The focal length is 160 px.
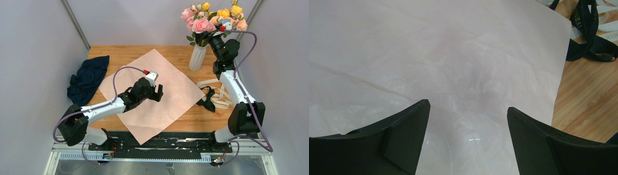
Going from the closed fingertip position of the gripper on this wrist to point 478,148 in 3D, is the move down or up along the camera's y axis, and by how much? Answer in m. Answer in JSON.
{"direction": "down", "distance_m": 0.081}

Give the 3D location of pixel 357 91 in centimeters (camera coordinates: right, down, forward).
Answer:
(-17.5, 0.3, 25.0)

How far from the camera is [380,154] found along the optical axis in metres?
0.07

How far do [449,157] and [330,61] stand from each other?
24.7cm

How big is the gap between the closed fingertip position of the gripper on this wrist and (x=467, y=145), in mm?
136

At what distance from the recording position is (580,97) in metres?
0.32

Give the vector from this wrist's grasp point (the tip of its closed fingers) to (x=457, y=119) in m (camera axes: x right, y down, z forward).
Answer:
(-0.014, 0.033, 0.119)

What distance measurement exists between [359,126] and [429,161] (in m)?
0.12

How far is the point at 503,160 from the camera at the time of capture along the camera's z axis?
0.27 meters

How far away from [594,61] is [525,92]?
18.6cm

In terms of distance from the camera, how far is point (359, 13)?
10.82 inches

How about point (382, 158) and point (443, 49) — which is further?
point (443, 49)

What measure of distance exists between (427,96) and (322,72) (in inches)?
6.60

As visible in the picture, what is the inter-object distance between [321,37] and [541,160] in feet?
1.15

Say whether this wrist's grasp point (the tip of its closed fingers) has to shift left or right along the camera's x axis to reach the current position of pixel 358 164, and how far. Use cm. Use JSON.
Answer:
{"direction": "left", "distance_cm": 4.0}

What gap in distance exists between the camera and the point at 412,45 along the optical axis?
0.916ft

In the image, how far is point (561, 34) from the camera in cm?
32.8

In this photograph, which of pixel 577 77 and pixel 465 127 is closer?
pixel 465 127

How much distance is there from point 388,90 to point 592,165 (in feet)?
0.88

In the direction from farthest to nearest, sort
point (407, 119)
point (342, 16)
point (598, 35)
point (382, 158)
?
point (598, 35), point (342, 16), point (407, 119), point (382, 158)

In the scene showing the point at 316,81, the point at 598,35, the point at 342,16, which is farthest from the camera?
the point at 598,35

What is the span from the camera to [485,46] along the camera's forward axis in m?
0.30

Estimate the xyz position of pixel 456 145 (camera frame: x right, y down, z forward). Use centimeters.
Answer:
(-1.6, 9.3, 26.0)

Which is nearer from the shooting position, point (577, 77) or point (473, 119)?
point (473, 119)

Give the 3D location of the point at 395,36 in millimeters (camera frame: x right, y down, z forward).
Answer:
(-126, -94, 277)

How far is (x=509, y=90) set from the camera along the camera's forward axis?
0.959ft

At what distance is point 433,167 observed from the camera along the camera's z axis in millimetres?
248
